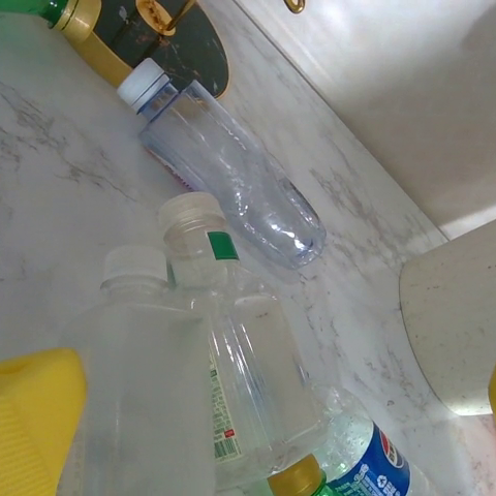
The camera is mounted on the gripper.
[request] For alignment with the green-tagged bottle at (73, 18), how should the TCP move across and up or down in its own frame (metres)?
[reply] 0.124 m to the left; 0.073 m up.
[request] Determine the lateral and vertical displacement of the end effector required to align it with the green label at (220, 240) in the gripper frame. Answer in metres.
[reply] 0.041 m to the left; 0.044 m down.
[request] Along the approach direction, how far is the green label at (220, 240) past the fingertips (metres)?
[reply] ~0.144 m.
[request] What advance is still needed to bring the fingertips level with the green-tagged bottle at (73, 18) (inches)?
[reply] ~7.6 in.
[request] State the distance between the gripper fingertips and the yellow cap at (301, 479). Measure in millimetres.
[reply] ~159 mm.
